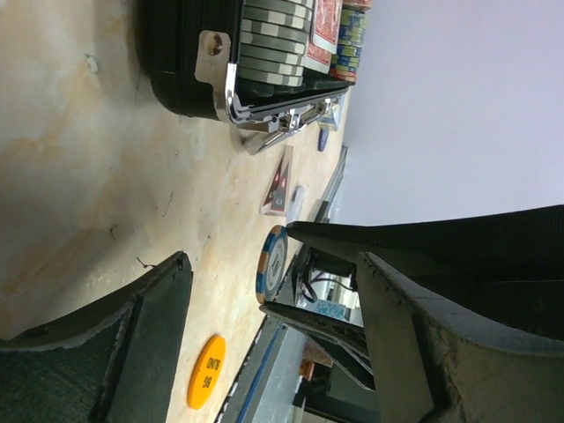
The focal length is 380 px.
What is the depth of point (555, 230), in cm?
14.3
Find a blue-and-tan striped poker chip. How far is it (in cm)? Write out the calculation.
Pixel: (273, 257)
Edges: (263, 303), (280, 225)
Size in pixels = √((280 − 263)² + (303 − 225)²) = 80 px
Physical size ≈ 3.7 cm
Distance from the camera = focal length × physical size / size in pixels = 380 × 3.7 / 80 = 17.6 cm
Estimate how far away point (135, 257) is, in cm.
14.8
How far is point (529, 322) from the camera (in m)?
0.148
